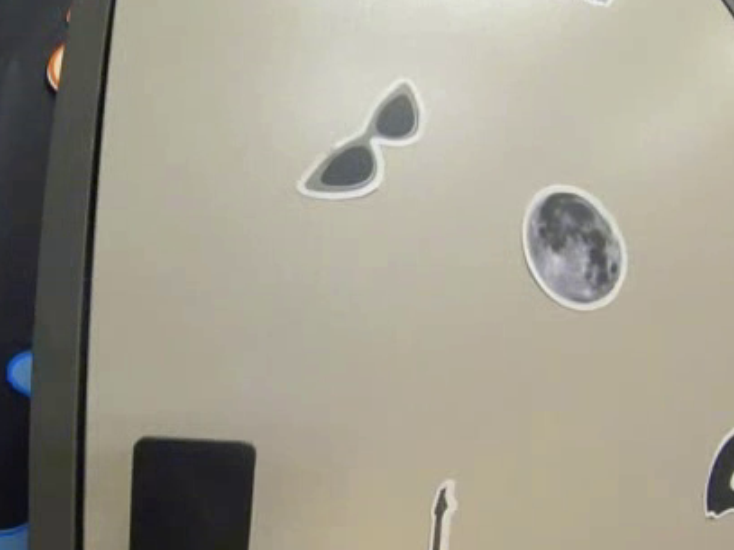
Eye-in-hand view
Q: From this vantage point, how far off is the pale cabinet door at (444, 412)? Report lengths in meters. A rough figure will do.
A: 0.20 m.
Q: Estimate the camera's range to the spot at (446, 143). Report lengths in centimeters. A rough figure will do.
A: 23 cm.
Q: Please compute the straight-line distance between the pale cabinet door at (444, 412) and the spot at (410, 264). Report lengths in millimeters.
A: 61 mm.
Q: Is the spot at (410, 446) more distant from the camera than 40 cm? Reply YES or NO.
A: NO.
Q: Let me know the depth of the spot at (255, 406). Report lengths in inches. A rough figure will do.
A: 7 in.
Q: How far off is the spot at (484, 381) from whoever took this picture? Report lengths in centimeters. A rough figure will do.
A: 21 cm.
